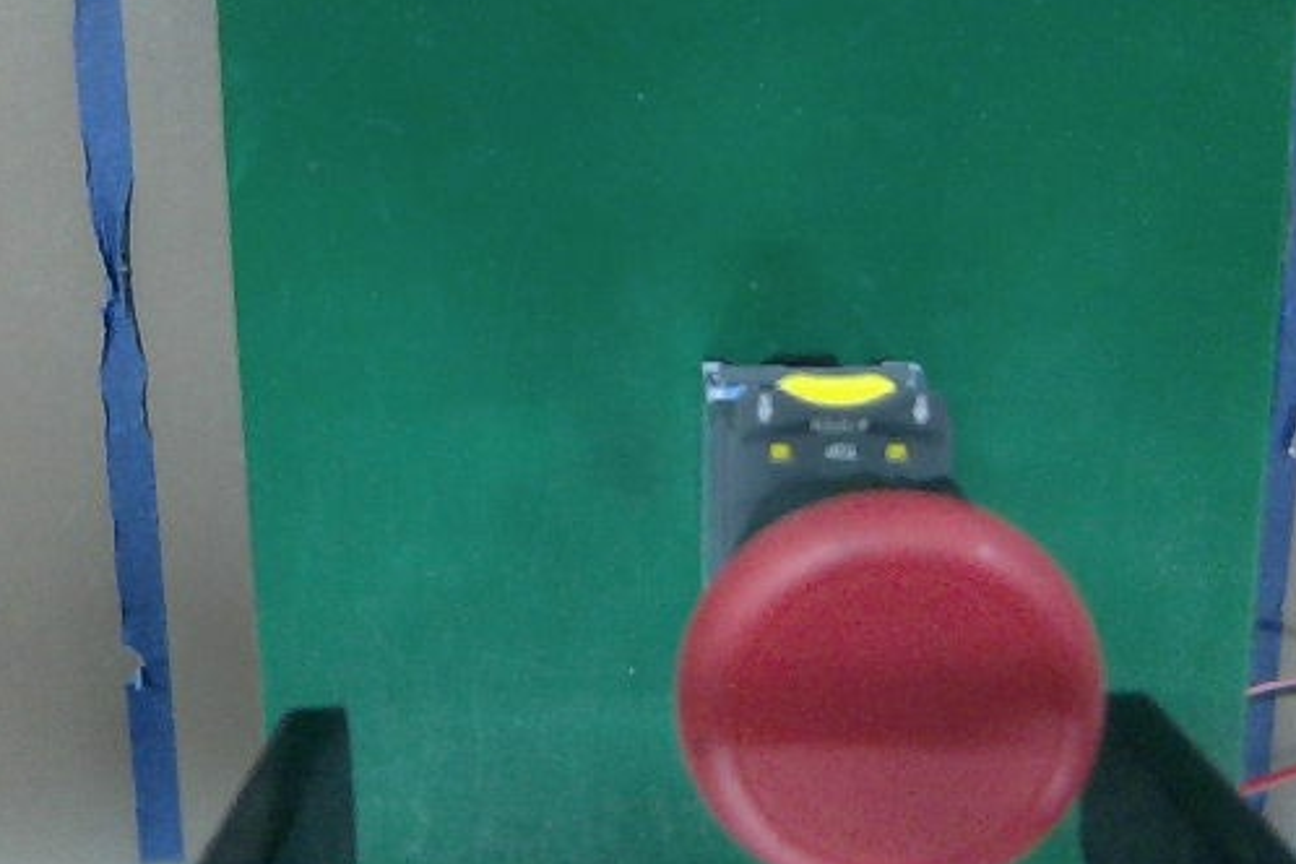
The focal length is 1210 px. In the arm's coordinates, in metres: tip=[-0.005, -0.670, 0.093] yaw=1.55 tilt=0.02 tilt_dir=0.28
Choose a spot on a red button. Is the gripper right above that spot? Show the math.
Red button: pixel (893, 680)
Going straight down, the gripper lands at: (708, 727)
Gap right in the image: about 0.017 m
Gap up in the image: about 0.022 m
Image right, in the arm's axes = (cos(yaw), sin(yaw)) = (cos(1.55), sin(1.55)) = (0.021, 1.000)
Image up, in the arm's axes = (-sin(yaw), cos(yaw)) = (-1.000, 0.021)
Move = gap right * image right + gap up * image up = 0.017 * (0.021, 1.000) + 0.022 * (-1.000, 0.021) = (-0.022, 0.017) m
Goal = tip + move = (-0.005, -0.670) + (-0.022, 0.017) = (-0.027, -0.653) m
Distance to move = sqrt((-0.022)^2 + 0.017^2) = 0.028 m
Lined up (within 0.02 m)? 0.028 >= 0.02, so no
